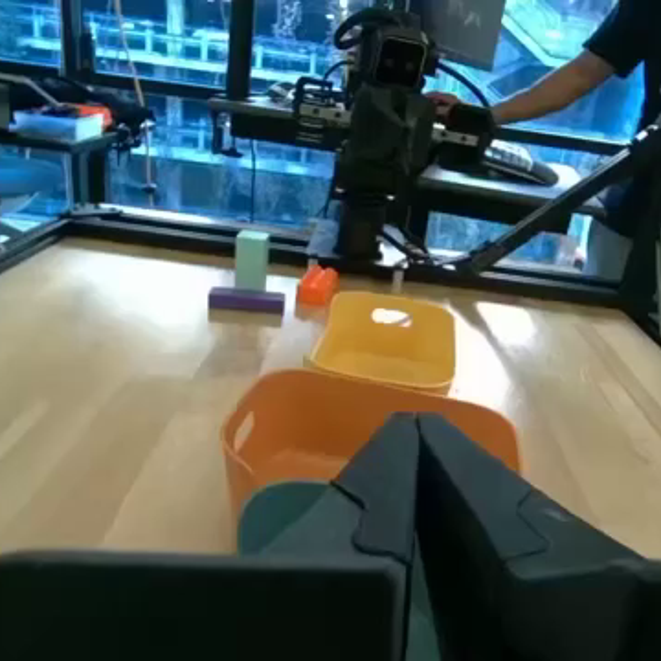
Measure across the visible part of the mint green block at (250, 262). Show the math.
Actual span ~ 6.1 cm
Edges: (249, 288), (253, 229)
Apparent span = sqrt((253 - 249)**2 + (288 - 229)**2) = 59 px
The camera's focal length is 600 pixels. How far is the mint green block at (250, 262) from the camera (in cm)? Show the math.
Depth = focal length * actual span / apparent span = 600 * 6.1 / 59 = 62.0 cm
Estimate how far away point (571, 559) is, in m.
0.06
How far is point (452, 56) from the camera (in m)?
1.24
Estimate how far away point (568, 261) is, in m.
0.85
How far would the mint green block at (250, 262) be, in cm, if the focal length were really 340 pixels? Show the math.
Depth = focal length * actual span / apparent span = 340 * 6.1 / 59 = 35.2 cm
